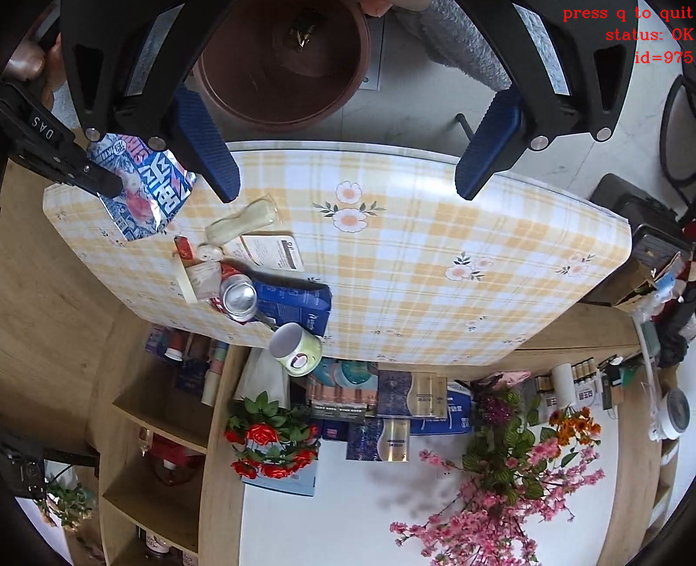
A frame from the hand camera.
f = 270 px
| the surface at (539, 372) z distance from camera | 914 mm |
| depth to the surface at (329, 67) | 443 mm |
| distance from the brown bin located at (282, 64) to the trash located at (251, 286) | 490 mm |
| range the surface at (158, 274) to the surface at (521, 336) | 817 mm |
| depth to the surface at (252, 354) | 764 mm |
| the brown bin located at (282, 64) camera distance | 442 mm |
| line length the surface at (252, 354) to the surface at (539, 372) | 1165 mm |
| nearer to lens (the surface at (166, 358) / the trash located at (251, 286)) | The trash located at (251, 286) |
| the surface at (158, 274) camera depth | 452 mm |
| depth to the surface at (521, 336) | 527 mm |
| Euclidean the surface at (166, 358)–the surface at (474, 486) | 1290 mm |
